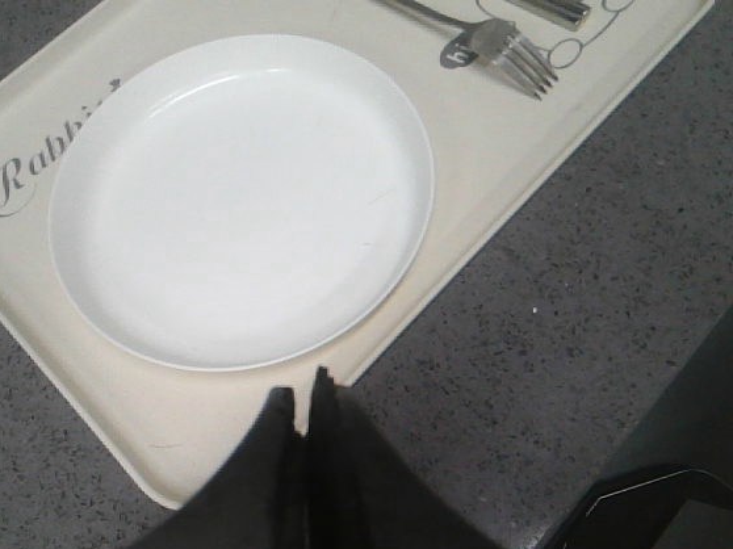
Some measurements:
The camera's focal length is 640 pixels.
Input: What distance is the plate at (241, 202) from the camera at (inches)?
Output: ~12.7 inches
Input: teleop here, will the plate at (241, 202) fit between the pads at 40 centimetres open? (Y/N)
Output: Y
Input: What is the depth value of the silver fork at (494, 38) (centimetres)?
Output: ~34.3 centimetres
